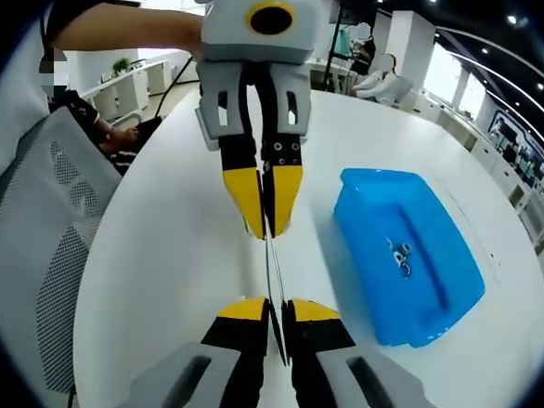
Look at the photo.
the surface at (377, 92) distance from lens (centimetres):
159.0
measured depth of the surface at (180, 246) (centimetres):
16.7
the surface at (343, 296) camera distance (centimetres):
14.6
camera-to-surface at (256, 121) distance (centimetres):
36.4
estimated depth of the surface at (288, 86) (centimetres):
12.2
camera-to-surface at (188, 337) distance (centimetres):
11.3
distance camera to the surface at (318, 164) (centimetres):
27.4
